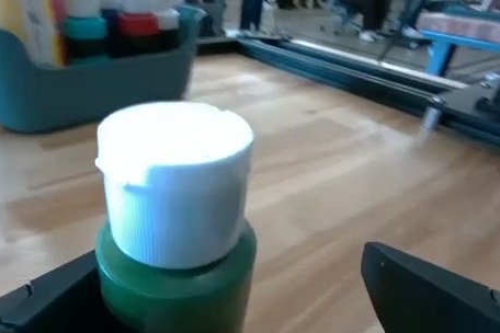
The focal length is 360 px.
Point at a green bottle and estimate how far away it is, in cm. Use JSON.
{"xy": [177, 273], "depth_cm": 6.7}
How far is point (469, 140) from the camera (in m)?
0.339
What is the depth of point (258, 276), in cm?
17.5
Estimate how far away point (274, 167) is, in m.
0.269
